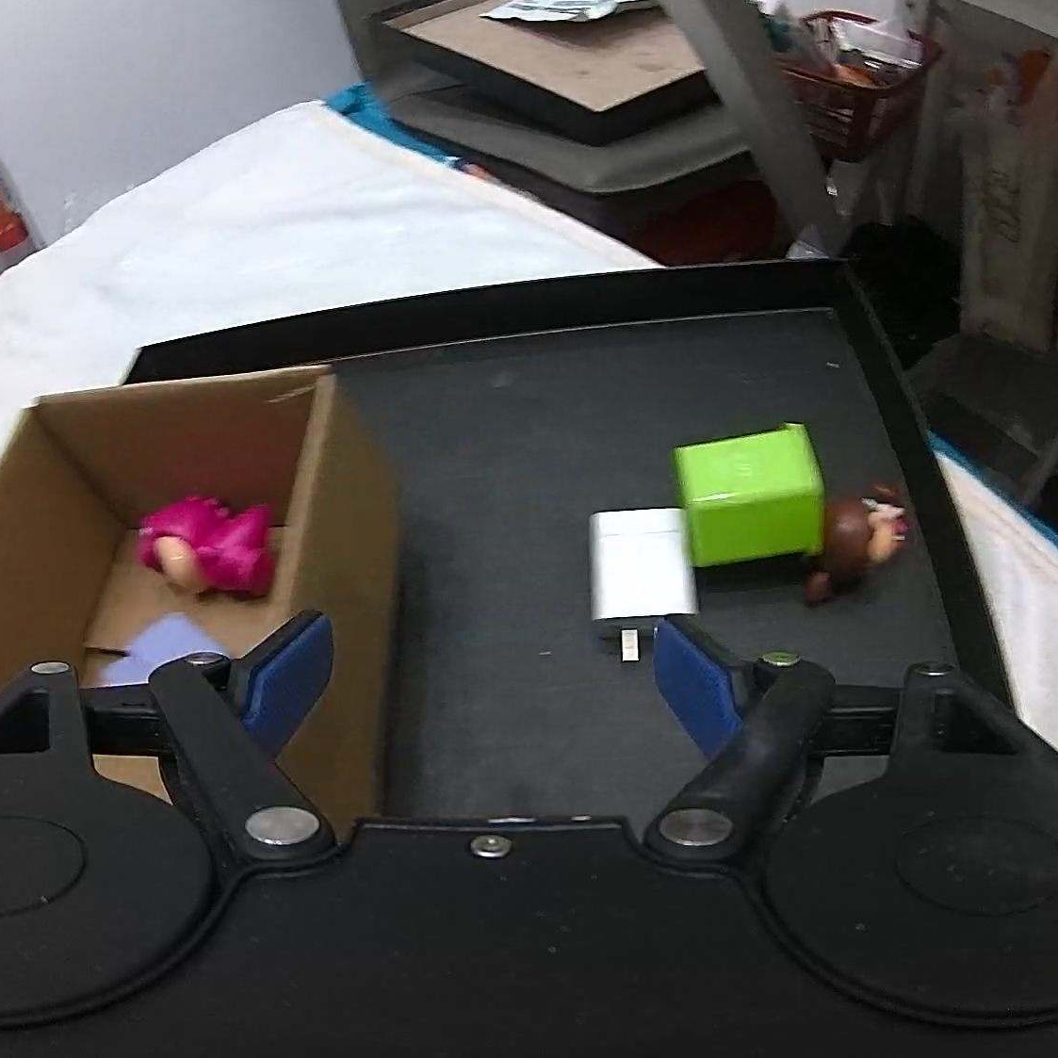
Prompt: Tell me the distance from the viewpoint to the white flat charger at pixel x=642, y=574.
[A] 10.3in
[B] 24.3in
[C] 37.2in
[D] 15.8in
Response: [A] 10.3in

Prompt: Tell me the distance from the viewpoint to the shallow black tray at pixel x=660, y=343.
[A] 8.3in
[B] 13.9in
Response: [B] 13.9in

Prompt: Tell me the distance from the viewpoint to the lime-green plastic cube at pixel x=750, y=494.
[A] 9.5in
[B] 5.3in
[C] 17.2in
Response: [A] 9.5in

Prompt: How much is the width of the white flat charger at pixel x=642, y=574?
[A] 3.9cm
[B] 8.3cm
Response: [A] 3.9cm

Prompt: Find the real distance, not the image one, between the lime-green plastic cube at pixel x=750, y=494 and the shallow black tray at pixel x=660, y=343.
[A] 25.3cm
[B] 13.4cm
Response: [B] 13.4cm

